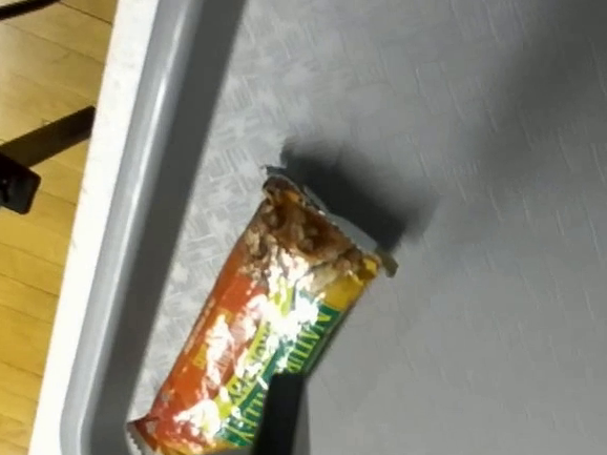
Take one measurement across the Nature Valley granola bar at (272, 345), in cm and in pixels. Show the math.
Physical size ≈ 4.0 cm
Opposite edges: (203, 308), (311, 367)
Size in pixels = √((311 − 203)² + (367 − 308)²) = 123 px
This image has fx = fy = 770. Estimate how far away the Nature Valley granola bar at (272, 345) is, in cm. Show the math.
Depth = focal length × physical size / size in pixels = 770 × 4.0 / 123 = 25.0 cm
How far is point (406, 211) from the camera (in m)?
0.250
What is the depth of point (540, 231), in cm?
24.7
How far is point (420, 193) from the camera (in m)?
0.246
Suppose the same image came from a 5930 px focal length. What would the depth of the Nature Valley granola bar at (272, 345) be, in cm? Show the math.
Depth = focal length × physical size / size in pixels = 5930 × 4.0 / 123 = 192.8 cm
